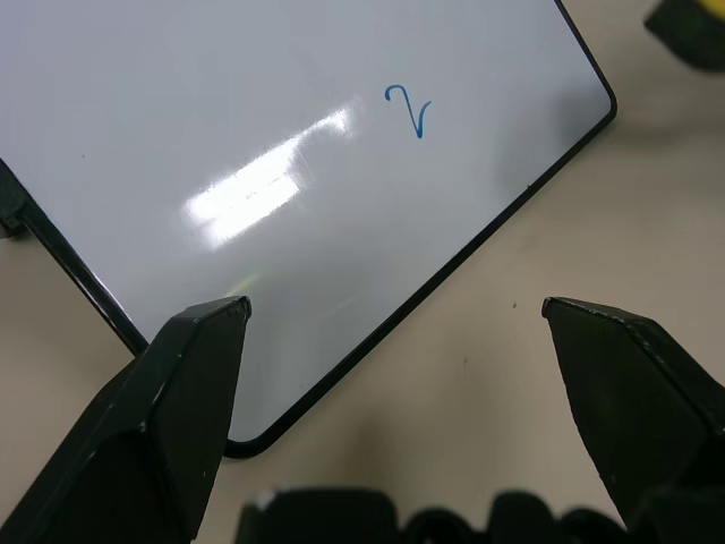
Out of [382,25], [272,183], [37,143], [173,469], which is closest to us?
[173,469]

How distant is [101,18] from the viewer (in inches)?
5.53

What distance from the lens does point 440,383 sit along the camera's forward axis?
16.4 centimetres

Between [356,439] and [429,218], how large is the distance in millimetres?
92

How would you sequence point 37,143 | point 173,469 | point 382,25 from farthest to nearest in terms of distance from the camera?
1. point 382,25
2. point 37,143
3. point 173,469

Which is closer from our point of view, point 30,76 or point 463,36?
point 30,76

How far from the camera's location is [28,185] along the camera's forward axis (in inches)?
4.89

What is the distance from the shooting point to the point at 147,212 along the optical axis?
0.451 ft

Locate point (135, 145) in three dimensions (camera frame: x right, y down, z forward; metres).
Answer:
(-0.071, -0.040, 0.139)

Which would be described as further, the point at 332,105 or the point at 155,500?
the point at 332,105

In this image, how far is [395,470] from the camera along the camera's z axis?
147mm

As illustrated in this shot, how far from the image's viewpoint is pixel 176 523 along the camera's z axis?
65mm

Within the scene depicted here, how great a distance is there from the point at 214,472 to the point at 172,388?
2.4 cm

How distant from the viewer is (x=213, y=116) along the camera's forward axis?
0.500ft

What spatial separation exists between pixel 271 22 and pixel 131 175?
0.08 metres

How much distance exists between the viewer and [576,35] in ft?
0.84

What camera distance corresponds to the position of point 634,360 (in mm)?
72

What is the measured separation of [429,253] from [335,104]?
0.07 m

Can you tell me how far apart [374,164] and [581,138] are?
0.444ft

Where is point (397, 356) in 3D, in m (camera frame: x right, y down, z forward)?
(0.013, 0.031, 0.166)

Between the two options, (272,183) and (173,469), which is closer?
(173,469)

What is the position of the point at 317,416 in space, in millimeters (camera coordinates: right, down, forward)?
(-15, 48, 152)

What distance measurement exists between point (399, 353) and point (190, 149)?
10.2 centimetres
